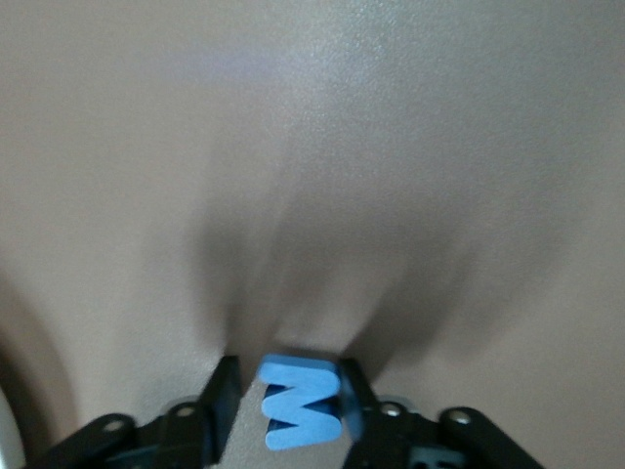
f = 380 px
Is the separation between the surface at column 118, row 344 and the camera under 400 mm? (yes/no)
Yes.
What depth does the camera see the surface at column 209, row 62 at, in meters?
0.137 m.
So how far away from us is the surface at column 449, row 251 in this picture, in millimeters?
143 mm.
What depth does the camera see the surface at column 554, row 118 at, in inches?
5.3 in.
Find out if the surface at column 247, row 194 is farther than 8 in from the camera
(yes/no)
No.
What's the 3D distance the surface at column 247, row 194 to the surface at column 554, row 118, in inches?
4.5 in.
